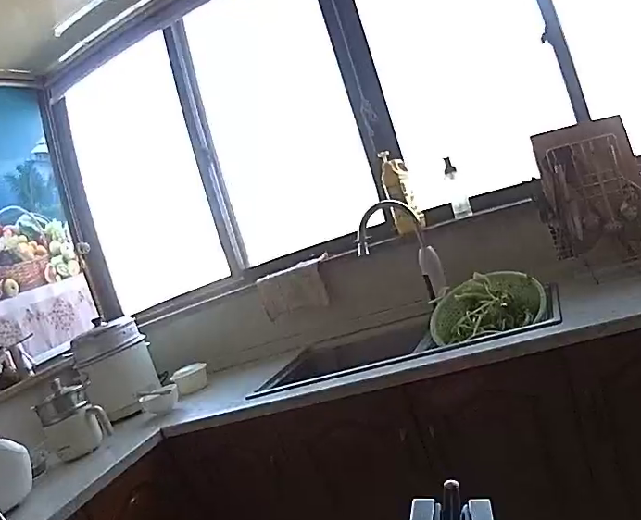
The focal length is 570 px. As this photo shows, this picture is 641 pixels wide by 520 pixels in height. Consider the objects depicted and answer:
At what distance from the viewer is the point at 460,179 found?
1783 millimetres

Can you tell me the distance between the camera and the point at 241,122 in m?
2.121

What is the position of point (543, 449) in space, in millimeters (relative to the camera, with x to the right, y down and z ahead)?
(478, 406, 1118)

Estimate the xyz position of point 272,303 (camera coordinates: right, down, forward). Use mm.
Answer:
(-160, 141, 1912)

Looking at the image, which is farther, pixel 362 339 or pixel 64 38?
pixel 64 38

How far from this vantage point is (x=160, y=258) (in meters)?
2.311

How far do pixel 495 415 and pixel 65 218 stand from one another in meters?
1.982

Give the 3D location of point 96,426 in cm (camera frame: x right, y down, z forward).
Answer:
(-66.5, 44.2, 151.7)

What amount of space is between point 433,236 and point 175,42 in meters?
1.331

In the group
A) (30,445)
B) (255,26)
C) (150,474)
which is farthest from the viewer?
(255,26)

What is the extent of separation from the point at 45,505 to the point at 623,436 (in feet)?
4.375

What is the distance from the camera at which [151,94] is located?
2.230 metres

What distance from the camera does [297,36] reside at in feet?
6.553

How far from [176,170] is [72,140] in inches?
24.09

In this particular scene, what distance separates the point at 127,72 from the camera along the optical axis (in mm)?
2263

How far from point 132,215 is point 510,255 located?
1.545m

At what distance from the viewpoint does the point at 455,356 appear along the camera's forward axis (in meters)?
1.170

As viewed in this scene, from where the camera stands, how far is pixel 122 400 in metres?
1.720

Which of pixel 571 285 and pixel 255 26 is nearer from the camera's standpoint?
pixel 571 285

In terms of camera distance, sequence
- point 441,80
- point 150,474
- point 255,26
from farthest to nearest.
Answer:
point 255,26 > point 441,80 > point 150,474

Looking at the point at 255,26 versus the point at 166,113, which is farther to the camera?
the point at 166,113

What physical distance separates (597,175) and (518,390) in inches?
24.69

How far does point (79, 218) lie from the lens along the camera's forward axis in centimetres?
237.0
